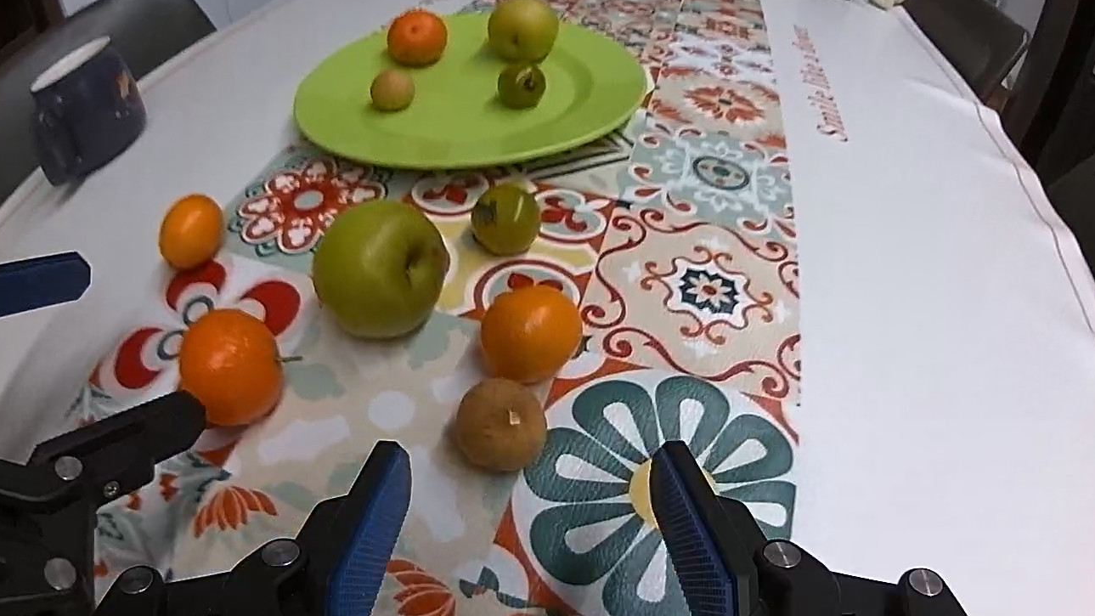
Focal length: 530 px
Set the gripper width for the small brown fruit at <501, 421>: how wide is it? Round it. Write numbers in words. Three centimetres.
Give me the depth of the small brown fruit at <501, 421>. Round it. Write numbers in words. Fifteen centimetres.
